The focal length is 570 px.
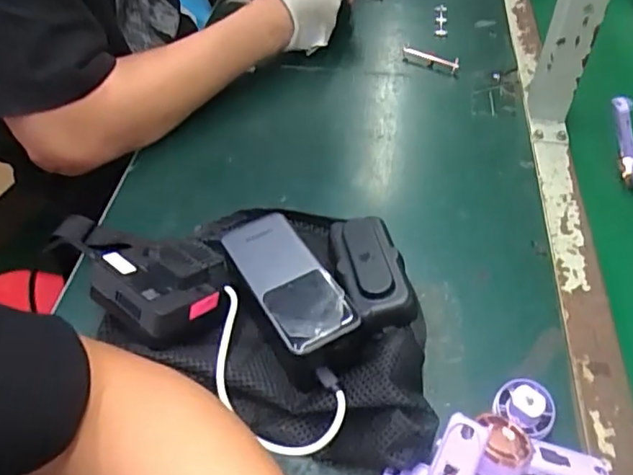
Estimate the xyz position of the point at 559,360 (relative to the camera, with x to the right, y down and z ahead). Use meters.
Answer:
(0.184, 0.092, 0.420)

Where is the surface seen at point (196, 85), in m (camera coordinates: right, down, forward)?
(-0.120, -0.155, 0.586)

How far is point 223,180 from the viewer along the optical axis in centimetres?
55.9

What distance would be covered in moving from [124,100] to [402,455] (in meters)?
0.386

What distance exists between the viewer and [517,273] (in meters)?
0.476

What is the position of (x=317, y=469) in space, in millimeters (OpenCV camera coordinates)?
(2, 152, 388)

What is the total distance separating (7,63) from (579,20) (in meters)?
0.508

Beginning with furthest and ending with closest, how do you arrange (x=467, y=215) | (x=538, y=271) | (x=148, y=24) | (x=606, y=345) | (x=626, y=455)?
(x=148, y=24) → (x=467, y=215) → (x=538, y=271) → (x=606, y=345) → (x=626, y=455)

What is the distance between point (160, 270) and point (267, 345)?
3.73 inches

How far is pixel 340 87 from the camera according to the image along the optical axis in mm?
640

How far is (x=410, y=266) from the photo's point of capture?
0.483 metres

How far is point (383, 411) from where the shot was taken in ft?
1.198

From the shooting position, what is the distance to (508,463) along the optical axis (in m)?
0.348

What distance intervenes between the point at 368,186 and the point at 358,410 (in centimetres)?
24.3

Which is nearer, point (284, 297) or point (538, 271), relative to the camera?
point (284, 297)

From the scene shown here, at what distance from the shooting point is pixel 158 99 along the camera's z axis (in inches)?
22.00

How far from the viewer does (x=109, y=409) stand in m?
0.321

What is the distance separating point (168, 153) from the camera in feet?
1.882

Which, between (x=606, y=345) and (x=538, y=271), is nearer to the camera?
(x=606, y=345)

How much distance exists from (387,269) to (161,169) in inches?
10.34

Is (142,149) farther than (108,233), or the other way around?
(142,149)

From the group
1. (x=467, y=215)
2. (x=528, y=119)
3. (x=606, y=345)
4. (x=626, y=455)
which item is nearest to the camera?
(x=626, y=455)

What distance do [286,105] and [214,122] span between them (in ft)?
0.258
